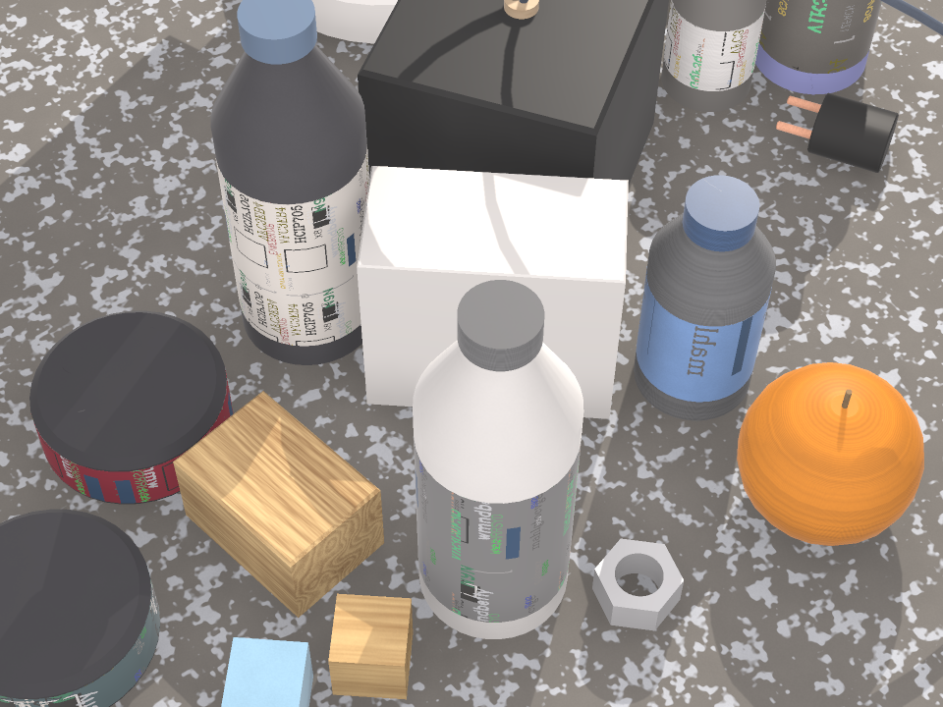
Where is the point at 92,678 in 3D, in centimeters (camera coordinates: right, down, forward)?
(-14.7, 12.6, 68.8)

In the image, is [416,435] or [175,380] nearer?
[416,435]

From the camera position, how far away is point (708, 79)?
2.930ft

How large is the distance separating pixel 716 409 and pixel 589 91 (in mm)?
154

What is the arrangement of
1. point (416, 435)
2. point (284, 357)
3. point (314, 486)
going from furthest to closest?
point (284, 357), point (314, 486), point (416, 435)

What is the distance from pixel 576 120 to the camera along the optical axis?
746 mm

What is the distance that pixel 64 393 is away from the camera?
0.763 metres

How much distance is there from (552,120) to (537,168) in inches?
1.22

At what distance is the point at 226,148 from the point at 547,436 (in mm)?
188

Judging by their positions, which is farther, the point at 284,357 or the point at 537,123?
the point at 284,357

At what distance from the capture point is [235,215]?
2.451 feet

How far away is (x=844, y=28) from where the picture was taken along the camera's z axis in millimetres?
884

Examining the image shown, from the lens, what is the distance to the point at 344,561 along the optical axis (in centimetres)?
73.9

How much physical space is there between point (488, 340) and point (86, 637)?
0.709ft

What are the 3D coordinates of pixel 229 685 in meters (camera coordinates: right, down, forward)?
(-0.094, 0.129, 0.688)

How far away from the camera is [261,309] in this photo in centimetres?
79.1

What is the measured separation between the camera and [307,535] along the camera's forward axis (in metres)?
0.711
